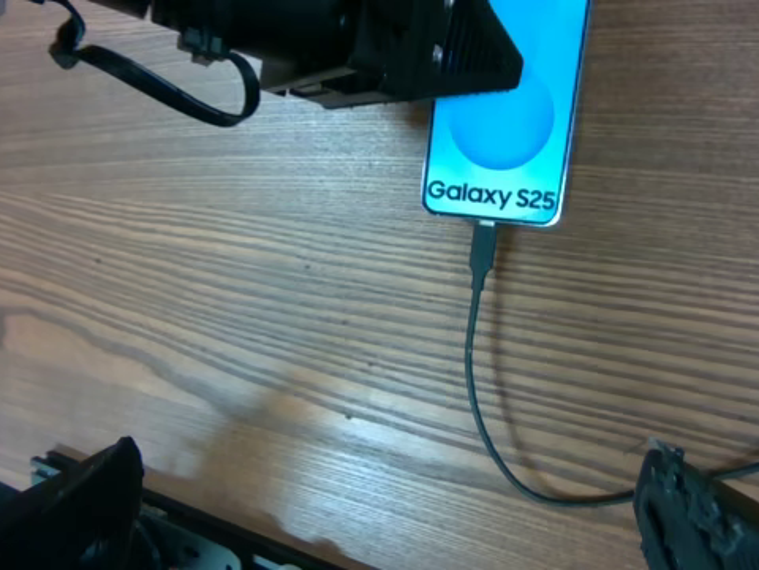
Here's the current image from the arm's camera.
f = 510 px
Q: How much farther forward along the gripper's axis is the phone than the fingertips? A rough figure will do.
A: approx. 190 millimeters
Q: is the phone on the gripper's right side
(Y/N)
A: Y
